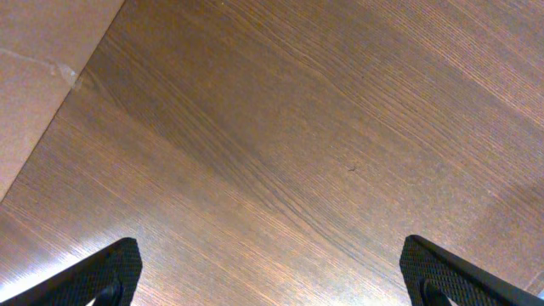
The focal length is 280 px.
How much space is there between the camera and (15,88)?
353 mm

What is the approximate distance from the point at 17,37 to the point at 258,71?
31.3 cm

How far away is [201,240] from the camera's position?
1.165 ft

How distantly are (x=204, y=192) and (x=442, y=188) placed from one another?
0.987 ft

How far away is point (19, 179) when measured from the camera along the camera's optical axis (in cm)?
35.8

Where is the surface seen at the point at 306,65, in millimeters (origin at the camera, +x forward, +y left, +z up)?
(342, -41, 110)

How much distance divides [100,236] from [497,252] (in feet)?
1.679

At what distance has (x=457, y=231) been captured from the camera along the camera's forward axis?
0.347m

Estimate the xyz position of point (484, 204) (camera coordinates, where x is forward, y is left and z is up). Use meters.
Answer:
(0.344, -0.267, -0.064)

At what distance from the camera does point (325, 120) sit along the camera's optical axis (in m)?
0.345

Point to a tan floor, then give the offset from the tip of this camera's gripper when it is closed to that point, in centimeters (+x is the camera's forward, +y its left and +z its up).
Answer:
(35, 76), offset (25.6, 30.6, 13.3)

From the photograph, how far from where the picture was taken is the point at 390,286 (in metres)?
0.352

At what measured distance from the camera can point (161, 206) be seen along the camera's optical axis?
354mm

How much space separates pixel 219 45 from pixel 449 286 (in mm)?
341

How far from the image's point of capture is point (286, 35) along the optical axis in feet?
1.120
